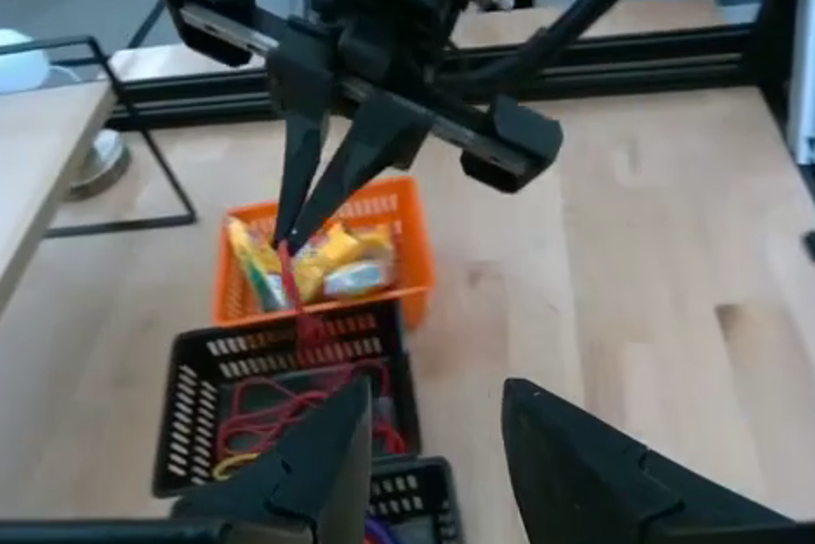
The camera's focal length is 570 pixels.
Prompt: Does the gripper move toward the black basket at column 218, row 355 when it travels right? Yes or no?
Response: No

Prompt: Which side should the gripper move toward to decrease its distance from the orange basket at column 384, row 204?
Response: left

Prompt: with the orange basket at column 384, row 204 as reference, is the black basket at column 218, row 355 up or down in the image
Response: down

